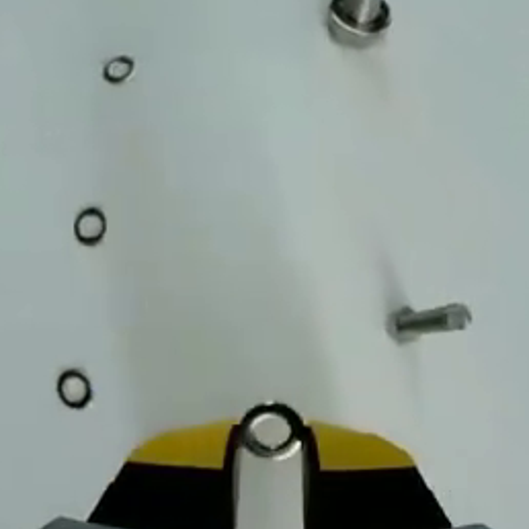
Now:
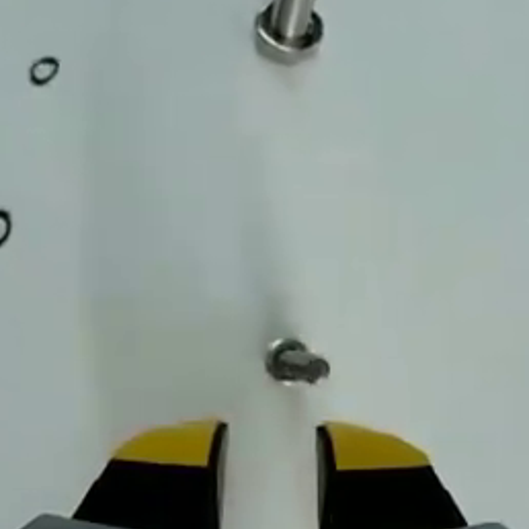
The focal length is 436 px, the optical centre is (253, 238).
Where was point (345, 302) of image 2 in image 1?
[445, 269]
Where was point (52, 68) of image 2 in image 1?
[127, 67]
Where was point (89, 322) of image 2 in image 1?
[199, 312]
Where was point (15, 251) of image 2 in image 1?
[110, 248]
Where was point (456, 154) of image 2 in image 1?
[522, 124]
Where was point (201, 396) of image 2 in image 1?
[320, 374]
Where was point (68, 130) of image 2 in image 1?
[154, 124]
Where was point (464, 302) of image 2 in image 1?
out of view
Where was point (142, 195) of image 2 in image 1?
[241, 182]
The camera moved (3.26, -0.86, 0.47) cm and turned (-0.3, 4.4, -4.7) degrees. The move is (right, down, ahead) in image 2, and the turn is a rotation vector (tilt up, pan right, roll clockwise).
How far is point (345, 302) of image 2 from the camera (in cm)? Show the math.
Same point in image 1: (445, 269)
Lens distortion: too large to triangulate
Estimated depth: about 19.3 cm
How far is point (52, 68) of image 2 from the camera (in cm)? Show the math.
Same point in image 1: (127, 67)
Lens distortion: too large to triangulate
Estimated depth: about 21.0 cm
